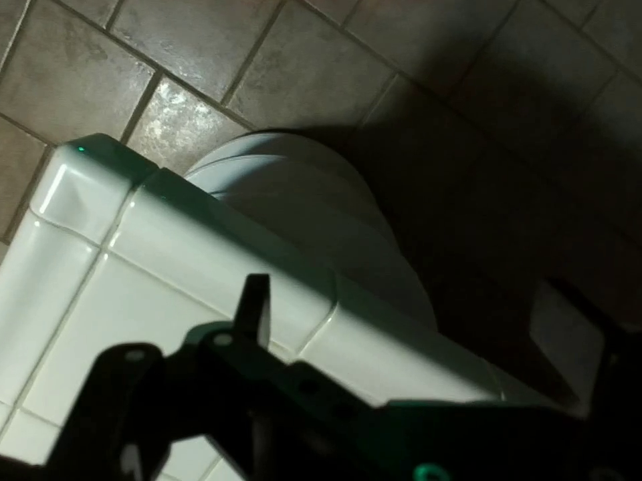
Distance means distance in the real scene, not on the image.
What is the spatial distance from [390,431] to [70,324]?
1.074ft

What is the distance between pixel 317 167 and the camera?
3.101ft

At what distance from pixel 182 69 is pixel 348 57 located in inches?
15.23

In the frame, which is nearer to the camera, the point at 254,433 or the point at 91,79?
the point at 254,433

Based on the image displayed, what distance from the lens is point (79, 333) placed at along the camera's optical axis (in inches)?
13.63

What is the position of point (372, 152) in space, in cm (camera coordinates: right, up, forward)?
(12.8, 21.8, 122.1)

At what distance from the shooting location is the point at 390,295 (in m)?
0.595

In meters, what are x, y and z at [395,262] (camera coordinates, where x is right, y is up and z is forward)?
(0.096, -0.028, 0.639)

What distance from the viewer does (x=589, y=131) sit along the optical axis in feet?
4.007

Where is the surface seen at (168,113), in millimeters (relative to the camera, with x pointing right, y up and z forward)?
(-368, 306, 1172)

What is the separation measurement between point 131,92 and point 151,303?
37.85 inches

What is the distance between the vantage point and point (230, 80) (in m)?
1.151

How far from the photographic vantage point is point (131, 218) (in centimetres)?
31.5

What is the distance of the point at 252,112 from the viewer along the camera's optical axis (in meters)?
1.178

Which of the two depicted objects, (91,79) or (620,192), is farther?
(620,192)

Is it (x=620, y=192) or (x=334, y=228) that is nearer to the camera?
(x=334, y=228)

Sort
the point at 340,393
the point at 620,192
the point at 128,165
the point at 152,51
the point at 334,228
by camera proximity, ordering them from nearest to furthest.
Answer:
the point at 340,393 → the point at 128,165 → the point at 334,228 → the point at 152,51 → the point at 620,192

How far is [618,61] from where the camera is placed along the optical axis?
3.832 ft

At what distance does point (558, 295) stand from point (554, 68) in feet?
3.943

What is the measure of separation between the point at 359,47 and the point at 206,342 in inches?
44.49

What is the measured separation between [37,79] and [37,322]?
1015 millimetres

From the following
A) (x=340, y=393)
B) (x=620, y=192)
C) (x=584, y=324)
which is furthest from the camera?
(x=620, y=192)

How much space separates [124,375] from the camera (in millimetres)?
100
